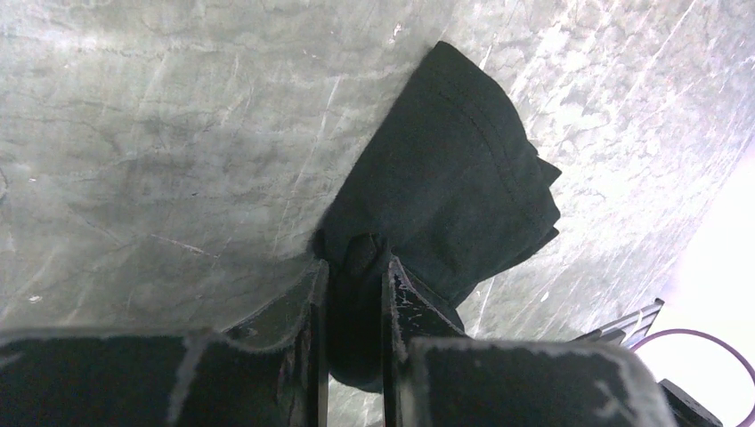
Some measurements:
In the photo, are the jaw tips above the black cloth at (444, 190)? no
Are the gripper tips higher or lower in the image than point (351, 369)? higher
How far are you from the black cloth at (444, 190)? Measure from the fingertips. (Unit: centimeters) 4.9 centimetres
